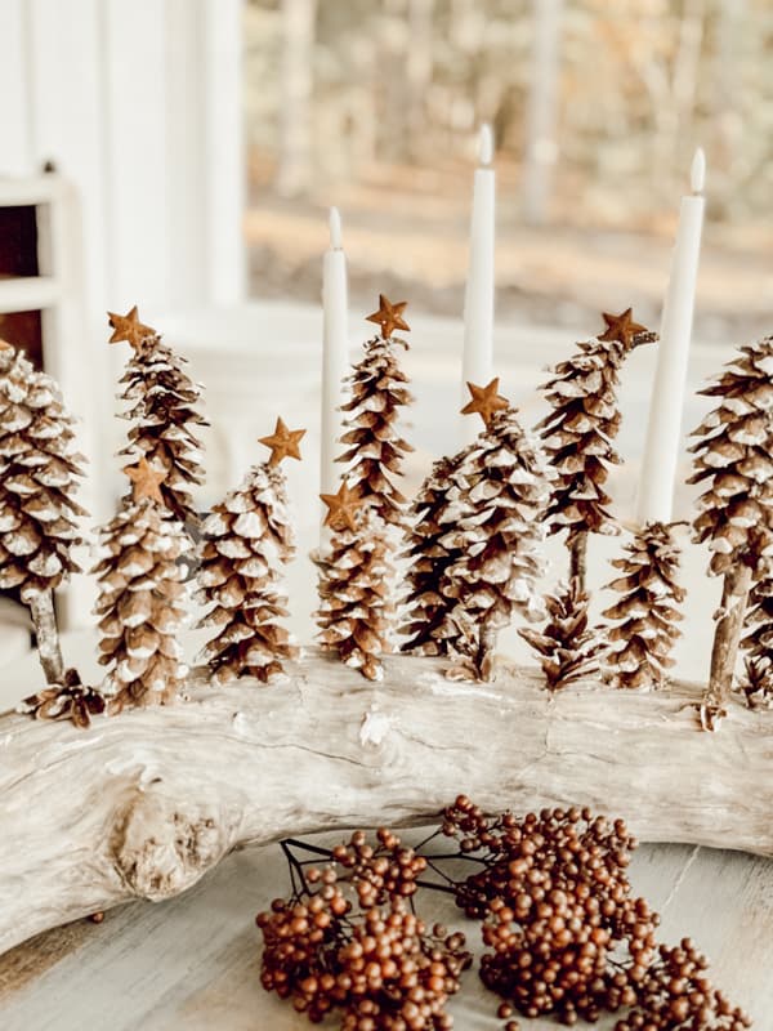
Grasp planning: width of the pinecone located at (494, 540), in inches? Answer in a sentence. Measured across, the pinecone located at (494, 540) comes to 1.9in.
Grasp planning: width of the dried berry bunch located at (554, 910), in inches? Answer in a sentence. Measured across, the dried berry bunch located at (554, 910) comes to 3.4in.
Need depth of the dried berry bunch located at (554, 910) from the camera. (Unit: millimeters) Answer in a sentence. The distance from the camera to the dried berry bunch located at (554, 910) is 738mm.
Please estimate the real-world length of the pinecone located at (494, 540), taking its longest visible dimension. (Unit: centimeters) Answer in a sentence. The span of the pinecone located at (494, 540) along its longest direction is 12.9cm.
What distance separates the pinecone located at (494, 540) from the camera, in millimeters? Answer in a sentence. Along the camera's viewing axis, the pinecone located at (494, 540) is 802mm out.
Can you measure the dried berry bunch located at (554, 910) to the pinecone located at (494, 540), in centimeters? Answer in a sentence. Measured point to point, the dried berry bunch located at (554, 910) and the pinecone located at (494, 540) are 17.6cm apart.
